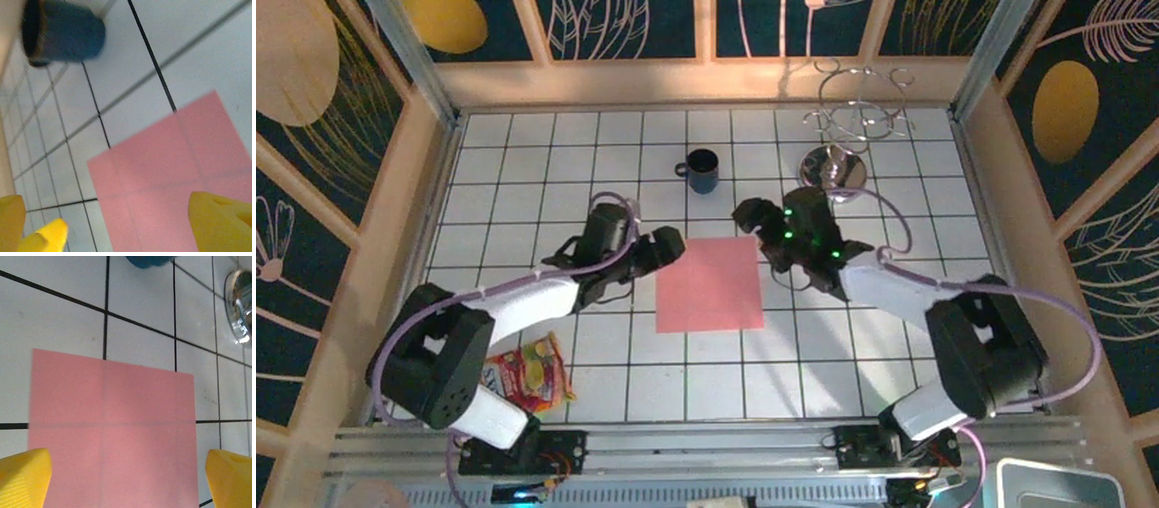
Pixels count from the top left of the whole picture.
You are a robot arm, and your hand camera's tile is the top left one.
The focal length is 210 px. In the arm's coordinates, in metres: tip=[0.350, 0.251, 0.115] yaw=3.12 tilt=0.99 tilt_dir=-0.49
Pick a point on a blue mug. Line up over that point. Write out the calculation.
Blue mug: pixel (63, 31)
Going straight down, the gripper lands at: (216, 165)
Gap right in the picture ≈ -0.114 m
Gap up in the picture ≈ 0.120 m
Picture right, in the arm's axes = (cos(yaw), sin(yaw)) = (cos(3.12), sin(3.12)) = (-1.000, 0.022)
Picture up, in the arm's axes = (-sin(yaw), cos(yaw)) = (-0.022, -1.000)
Move = gap right × picture right + gap up × picture up = -0.114 × (-1.000, 0.022) + 0.120 × (-0.022, -1.000) = (0.111, -0.123) m
Target = tip + move = (0.350, 0.251) + (0.111, -0.123) = (0.461, 0.128) m
Length of the move = √(0.111² + (-0.123)²) = 0.166 m
Lined up already (within 0.02 m)? 0.166 ≥ 0.02, so no
